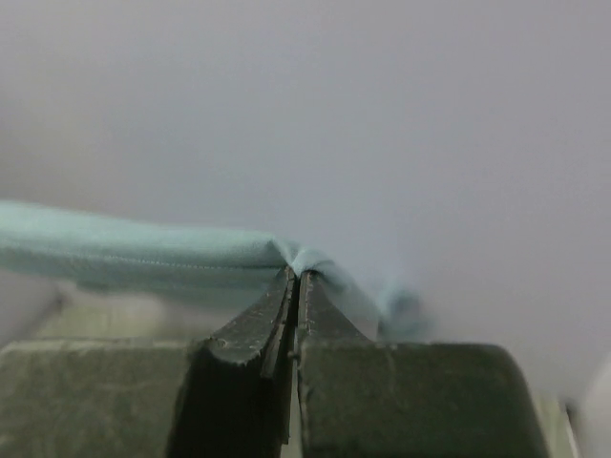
[INFO] farther from lens, pixel (310, 80) or pixel (36, 290): pixel (36, 290)
[INFO] pixel (430, 268) range from camera: 57.5 centimetres
[INFO] measured depth of pixel (220, 164): 57.2 centimetres
[INFO] pixel (509, 72) depth: 40.1 centimetres
